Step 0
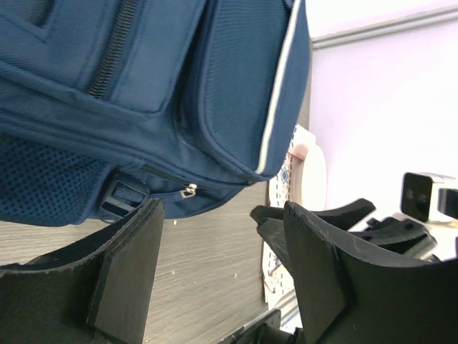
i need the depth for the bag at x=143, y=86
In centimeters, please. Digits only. 15
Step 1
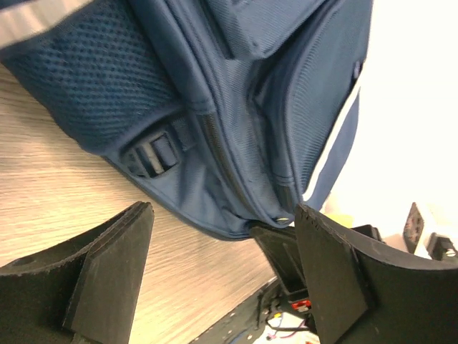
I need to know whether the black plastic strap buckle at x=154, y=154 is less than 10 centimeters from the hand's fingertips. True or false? true
